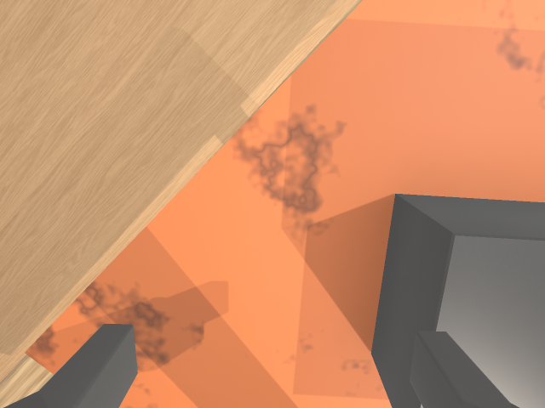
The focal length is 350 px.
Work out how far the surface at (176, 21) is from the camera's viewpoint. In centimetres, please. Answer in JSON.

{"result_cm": 97.4}

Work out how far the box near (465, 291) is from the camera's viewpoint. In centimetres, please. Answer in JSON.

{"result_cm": 13.2}

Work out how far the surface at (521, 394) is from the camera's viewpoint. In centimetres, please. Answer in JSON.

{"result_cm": 14.4}

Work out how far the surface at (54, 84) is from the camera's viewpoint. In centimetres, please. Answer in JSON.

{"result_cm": 102.1}

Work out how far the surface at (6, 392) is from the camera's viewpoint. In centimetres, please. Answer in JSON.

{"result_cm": 22.9}

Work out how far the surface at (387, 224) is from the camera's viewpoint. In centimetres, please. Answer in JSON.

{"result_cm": 19.5}

